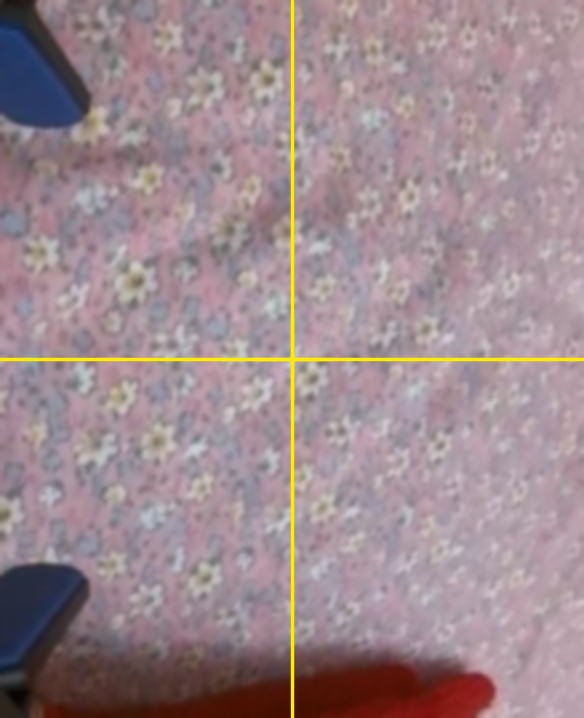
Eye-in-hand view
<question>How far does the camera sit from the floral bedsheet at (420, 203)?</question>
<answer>about 24.6 centimetres</answer>
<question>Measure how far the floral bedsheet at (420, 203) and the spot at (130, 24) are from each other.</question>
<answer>about 11.8 centimetres</answer>
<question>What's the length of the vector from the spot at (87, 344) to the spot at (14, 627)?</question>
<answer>about 9.1 centimetres</answer>
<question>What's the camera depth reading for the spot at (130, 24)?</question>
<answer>about 17.5 centimetres</answer>
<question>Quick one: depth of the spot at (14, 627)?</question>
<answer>about 10.7 centimetres</answer>
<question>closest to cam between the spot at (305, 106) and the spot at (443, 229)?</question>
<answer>the spot at (305, 106)</answer>
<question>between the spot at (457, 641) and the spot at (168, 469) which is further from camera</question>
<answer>the spot at (457, 641)</answer>
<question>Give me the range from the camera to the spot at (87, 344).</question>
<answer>about 18.4 centimetres</answer>
